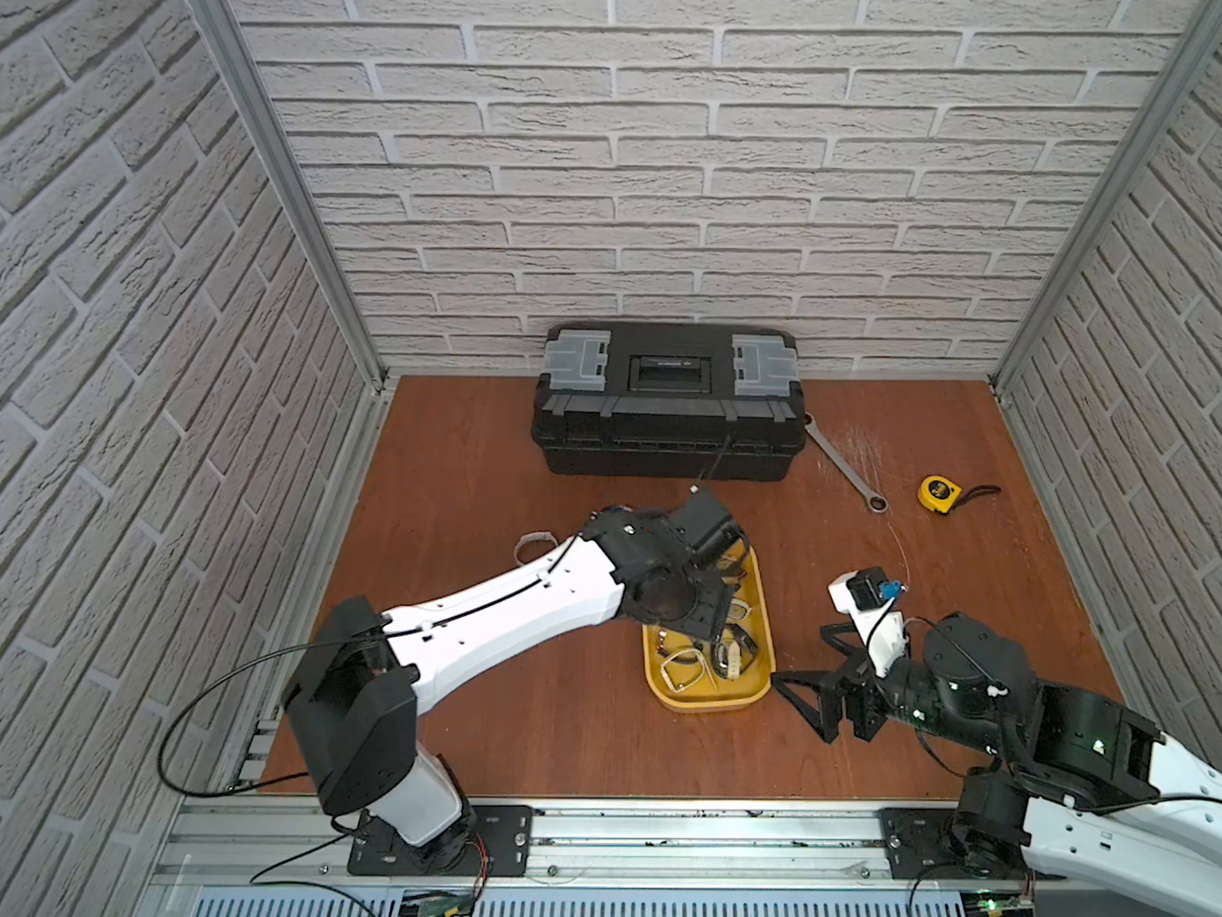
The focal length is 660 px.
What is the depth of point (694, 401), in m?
0.959
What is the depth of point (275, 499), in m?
0.955
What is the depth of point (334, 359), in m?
1.128
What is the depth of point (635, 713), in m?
0.852
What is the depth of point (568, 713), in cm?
85.4
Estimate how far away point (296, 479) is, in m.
1.011
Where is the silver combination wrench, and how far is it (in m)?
(876, 503), 1.054 m
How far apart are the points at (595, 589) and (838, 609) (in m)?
0.243
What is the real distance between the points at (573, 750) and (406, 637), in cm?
46.2
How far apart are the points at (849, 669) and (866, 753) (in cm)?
29.9
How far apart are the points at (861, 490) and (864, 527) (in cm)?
6.6
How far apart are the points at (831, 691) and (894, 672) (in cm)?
6.5
